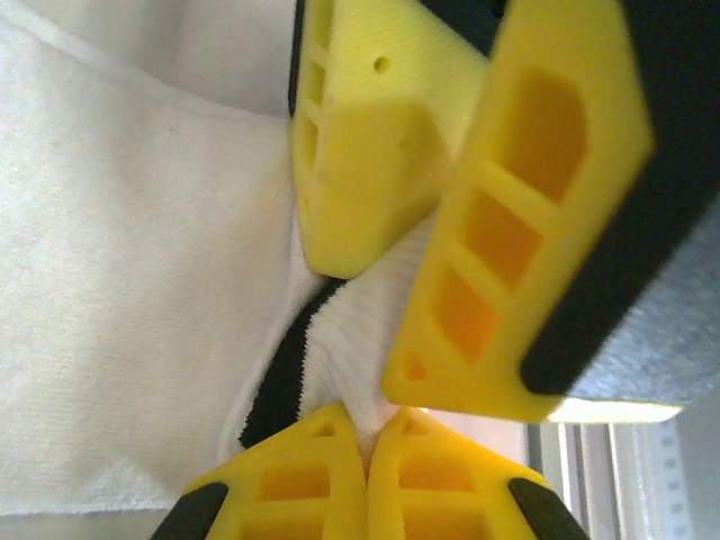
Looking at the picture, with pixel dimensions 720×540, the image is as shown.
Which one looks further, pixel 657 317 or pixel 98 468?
pixel 98 468

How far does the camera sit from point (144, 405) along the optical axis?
0.085 meters

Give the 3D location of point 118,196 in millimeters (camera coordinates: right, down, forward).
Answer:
(-49, -15, 89)

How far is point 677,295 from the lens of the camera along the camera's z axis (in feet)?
0.116

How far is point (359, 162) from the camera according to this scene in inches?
3.50

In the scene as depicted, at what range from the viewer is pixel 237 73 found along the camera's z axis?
112 mm

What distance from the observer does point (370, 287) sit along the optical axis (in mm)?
96

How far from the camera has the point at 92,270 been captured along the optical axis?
0.083 m

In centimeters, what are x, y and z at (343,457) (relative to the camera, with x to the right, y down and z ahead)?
(-0.3, 3.0, 7.0)

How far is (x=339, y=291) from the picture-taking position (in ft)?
0.333

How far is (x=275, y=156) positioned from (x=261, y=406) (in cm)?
6.2

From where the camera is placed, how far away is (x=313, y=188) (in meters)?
0.093

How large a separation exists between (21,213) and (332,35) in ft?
0.207

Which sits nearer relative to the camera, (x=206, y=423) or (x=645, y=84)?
(x=645, y=84)

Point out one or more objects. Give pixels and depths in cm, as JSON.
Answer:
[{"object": "ribbed white cuff", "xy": [371, 326], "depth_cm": 9.0}]

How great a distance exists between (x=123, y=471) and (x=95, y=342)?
24 millimetres

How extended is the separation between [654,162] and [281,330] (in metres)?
0.082

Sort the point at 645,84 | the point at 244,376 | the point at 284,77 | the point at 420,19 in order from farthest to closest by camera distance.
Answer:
the point at 284,77 > the point at 244,376 > the point at 420,19 > the point at 645,84
